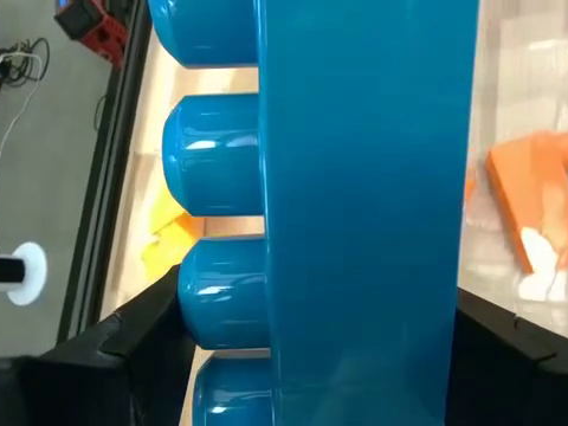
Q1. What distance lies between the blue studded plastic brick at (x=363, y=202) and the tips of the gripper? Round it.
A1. 2in

